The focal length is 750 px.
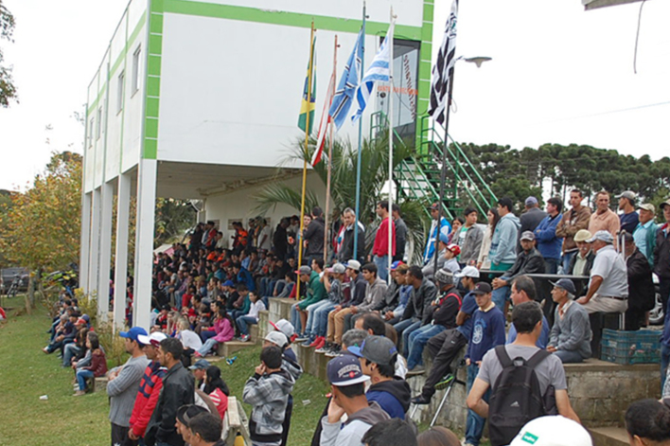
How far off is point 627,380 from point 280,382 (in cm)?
378

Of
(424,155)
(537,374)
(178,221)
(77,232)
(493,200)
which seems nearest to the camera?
(537,374)

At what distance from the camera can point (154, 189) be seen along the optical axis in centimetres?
1647

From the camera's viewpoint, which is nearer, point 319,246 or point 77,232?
point 319,246

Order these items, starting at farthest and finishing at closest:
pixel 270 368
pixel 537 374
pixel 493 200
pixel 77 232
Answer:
pixel 77 232, pixel 493 200, pixel 270 368, pixel 537 374

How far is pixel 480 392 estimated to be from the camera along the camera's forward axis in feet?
16.4

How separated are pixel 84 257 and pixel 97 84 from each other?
24.8ft

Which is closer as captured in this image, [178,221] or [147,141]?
[147,141]

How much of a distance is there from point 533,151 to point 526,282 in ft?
139

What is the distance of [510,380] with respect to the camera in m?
4.78

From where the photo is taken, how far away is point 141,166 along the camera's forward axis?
1663 centimetres

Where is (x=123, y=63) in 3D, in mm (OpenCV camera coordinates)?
(-6008, -4508, 21468)

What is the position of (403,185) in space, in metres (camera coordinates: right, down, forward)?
(1.53, -0.84, 16.83)

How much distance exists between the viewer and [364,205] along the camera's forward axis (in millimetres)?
15145

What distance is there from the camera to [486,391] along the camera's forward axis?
5.18 metres

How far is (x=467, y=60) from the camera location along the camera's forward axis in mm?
10373

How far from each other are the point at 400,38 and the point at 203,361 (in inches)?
458

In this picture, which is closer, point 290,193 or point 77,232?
point 290,193

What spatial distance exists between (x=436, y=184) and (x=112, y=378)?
1032cm

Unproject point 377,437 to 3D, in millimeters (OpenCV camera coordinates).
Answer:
(182, 923, 3207)

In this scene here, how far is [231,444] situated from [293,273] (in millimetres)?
9377

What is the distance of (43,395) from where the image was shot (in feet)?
55.3

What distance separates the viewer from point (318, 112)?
694 inches
